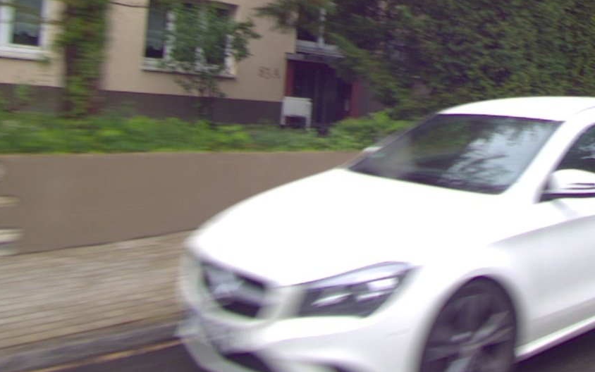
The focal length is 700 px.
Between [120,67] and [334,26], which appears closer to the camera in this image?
[334,26]

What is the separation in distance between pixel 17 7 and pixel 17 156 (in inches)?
51.5

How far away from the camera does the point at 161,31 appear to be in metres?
12.7

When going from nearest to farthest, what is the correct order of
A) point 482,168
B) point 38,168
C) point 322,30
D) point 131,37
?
point 482,168
point 38,168
point 322,30
point 131,37

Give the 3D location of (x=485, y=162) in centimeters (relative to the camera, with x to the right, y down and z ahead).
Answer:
(148, -17, 539)

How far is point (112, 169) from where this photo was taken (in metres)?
5.98

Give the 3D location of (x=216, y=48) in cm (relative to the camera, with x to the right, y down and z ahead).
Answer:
(-148, -244, 1310)

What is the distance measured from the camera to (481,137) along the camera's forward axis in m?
5.23

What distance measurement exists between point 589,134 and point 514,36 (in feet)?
16.1

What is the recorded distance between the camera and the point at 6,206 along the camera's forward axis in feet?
18.4

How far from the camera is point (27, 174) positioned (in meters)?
5.65

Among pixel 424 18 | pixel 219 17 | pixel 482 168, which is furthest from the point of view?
pixel 219 17

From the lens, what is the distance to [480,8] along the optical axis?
27.2 ft

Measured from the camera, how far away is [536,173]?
15.7 ft

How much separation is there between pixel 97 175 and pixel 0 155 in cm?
71

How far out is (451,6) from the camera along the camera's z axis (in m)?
8.43

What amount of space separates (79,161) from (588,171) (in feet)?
12.7

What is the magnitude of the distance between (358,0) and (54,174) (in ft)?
17.4

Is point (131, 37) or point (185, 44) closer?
point (185, 44)

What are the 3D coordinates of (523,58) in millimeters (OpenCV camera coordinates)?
(2986, -1585, 8821)

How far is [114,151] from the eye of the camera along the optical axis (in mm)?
6092

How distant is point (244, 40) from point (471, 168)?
812 cm
